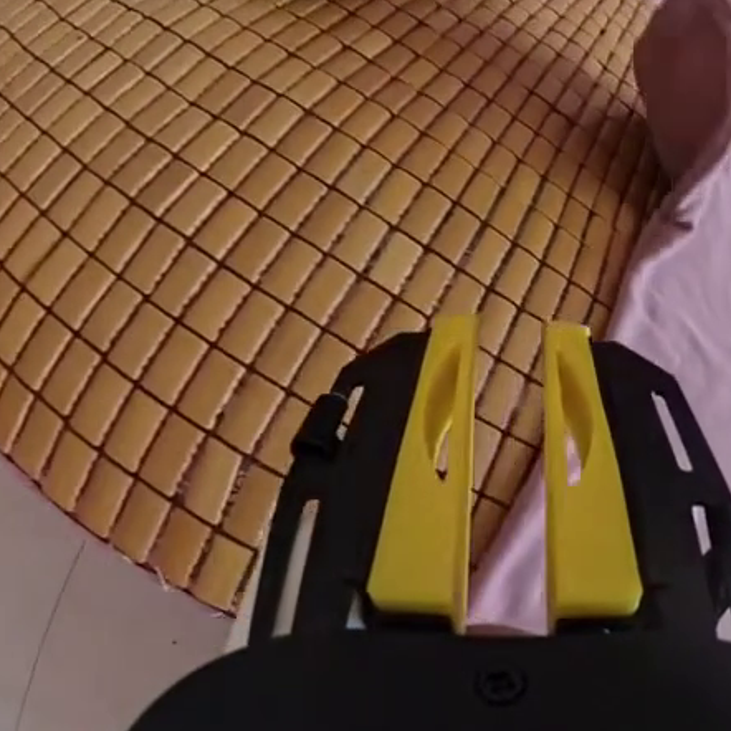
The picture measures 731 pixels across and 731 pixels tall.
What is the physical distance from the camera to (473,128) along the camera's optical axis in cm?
28.8

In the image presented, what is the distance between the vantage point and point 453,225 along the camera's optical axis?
0.26 metres

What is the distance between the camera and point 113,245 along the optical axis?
0.762ft

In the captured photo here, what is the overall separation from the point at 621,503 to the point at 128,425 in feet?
0.70

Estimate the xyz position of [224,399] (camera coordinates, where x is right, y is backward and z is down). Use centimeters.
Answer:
(-6.8, -22.5, 1.6)

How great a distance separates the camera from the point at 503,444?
0.24 meters

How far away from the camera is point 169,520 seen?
211 millimetres

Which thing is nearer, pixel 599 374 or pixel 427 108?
pixel 599 374

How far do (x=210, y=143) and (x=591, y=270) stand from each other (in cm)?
25.2

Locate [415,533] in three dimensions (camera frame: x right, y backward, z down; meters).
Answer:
(0.007, -0.073, 0.027)

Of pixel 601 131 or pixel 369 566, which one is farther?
pixel 601 131

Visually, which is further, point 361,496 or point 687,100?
point 687,100

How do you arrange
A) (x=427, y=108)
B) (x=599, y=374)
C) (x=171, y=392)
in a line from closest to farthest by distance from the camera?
1. (x=599, y=374)
2. (x=171, y=392)
3. (x=427, y=108)

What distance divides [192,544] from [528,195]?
28.1 cm

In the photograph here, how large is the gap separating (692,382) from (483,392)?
16.2cm

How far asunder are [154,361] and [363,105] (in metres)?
0.20

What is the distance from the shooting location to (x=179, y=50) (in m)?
0.26

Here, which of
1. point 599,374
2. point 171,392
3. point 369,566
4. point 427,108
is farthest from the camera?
point 427,108

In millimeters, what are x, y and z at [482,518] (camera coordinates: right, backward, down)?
(56, -228, 79)

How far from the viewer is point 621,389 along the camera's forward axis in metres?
0.09

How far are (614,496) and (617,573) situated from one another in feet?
0.05

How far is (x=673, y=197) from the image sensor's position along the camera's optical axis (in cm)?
28.0

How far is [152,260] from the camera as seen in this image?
0.23 meters
